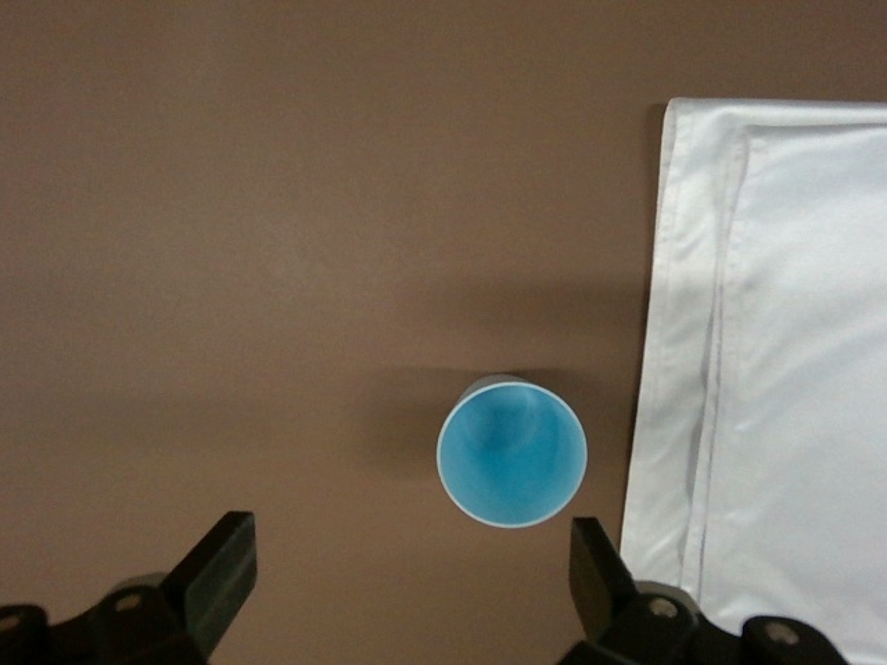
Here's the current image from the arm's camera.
Input: Determine if the end effector, advanced 30 centimeters along its pointing direction, would still be short of the blue cup.
Output: nope
Input: In this wrist-cam shot, is the cloth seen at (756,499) right of the fingers?
Output: yep
Input: How far to the side of the end effector does the blue cup lie?
Output: right 5.3 centimeters
Input: Would the cloth remain out ahead of the end effector after it moves 40 centimeters forward?
Output: nope
